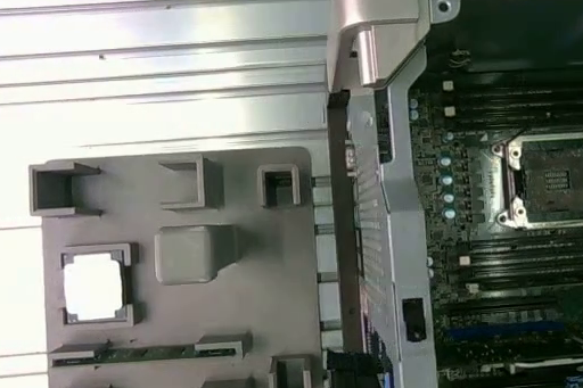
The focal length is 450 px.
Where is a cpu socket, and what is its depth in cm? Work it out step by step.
Location: (552, 172)
Edge pixels: (549, 134), (555, 226)
Span in pixels = √((555 - 549)² + (226 - 134)²) = 92 px
Physical span ≈ 7.4 cm
Distance = focal length · physical span / span in pixels = 450 · 7.4 / 92 = 36.2 cm
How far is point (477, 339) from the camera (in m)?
0.336
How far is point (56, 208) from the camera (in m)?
0.342
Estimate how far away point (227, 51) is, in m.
0.376
